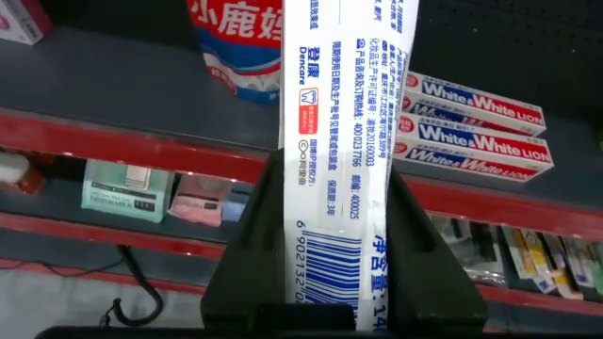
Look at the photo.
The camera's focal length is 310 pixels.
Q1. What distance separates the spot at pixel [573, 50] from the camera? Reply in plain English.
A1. Looking through the camera, the spot at pixel [573, 50] is about 19.9 in away.

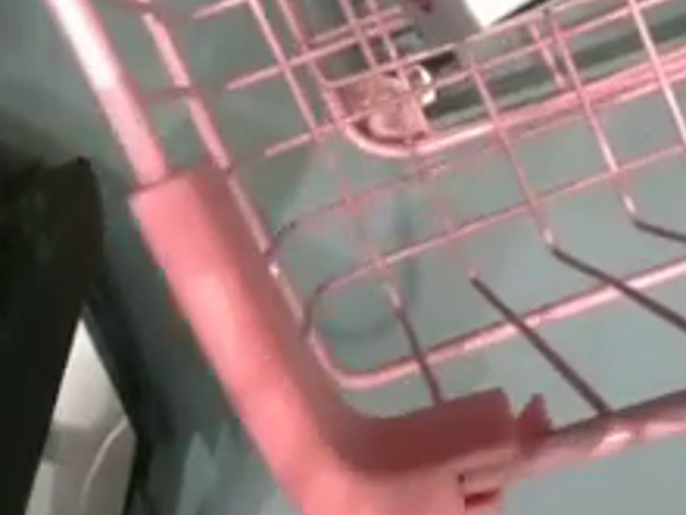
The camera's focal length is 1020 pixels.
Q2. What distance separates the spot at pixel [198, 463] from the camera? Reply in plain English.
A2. Looking through the camera, the spot at pixel [198, 463] is about 37.4 in away.

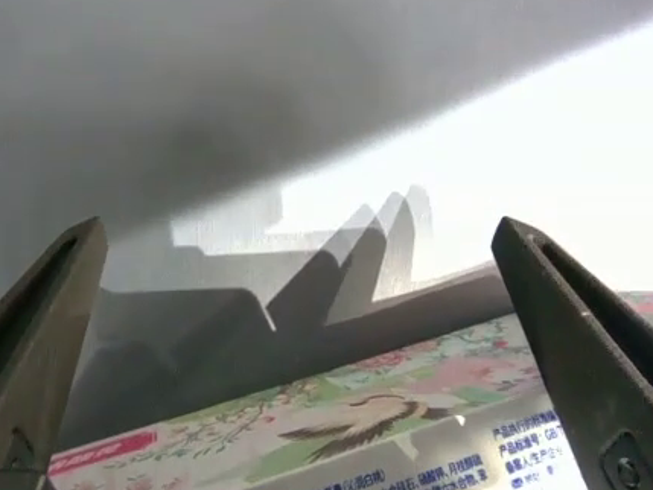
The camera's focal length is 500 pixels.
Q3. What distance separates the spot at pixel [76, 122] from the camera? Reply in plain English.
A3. Looking through the camera, the spot at pixel [76, 122] is about 6.3 in away.

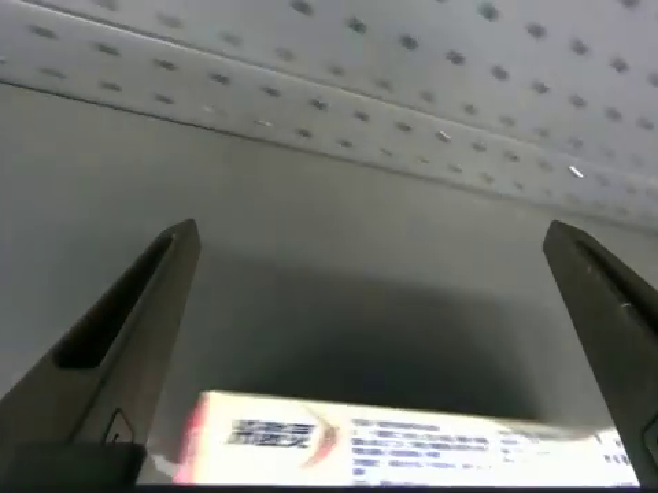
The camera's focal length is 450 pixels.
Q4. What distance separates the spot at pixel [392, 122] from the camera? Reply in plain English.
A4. Looking through the camera, the spot at pixel [392, 122] is about 10.0 in away.

